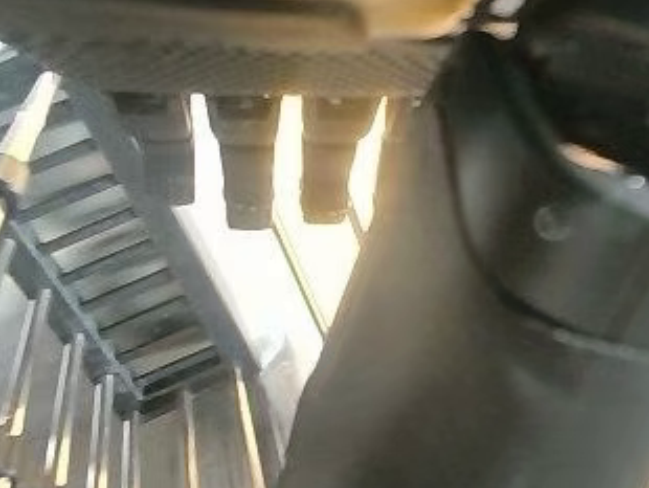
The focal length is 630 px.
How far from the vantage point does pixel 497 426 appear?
6.4cm

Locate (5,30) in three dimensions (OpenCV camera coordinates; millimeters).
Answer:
(-33, -22, 66)

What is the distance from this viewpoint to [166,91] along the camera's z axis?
8.3 cm

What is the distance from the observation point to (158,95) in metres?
0.088

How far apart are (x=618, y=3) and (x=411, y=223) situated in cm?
2.6

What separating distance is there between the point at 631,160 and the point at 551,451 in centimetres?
3.0

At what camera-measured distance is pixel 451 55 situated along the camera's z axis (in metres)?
0.062

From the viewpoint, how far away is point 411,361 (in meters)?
0.070

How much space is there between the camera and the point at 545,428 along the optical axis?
63mm

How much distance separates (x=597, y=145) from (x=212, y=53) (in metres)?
0.041

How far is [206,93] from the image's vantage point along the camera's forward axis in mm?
82

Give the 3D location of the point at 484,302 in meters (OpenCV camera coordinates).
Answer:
(0.015, 0.006, 0.061)

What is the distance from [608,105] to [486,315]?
0.022 m

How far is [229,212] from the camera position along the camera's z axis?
13.9 cm

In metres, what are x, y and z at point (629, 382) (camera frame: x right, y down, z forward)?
(0.029, 0.013, 0.061)

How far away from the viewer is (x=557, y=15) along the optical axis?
5.5 centimetres
